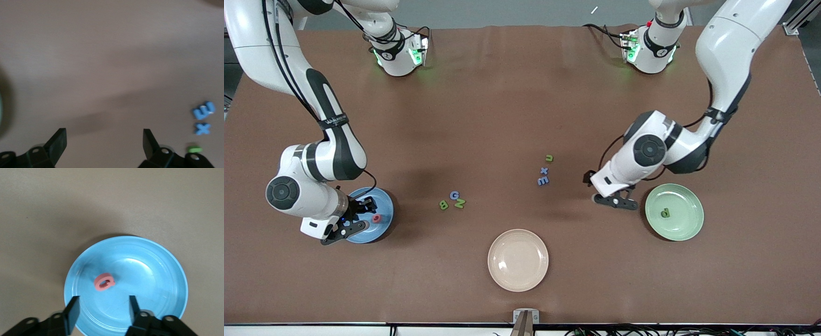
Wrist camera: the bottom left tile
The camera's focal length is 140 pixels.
**Question:** I want to know how far the pinkish-red round letter at (104, 282) is from the camera.
Options: 23.0 cm | 11.1 cm
**Answer:** 23.0 cm

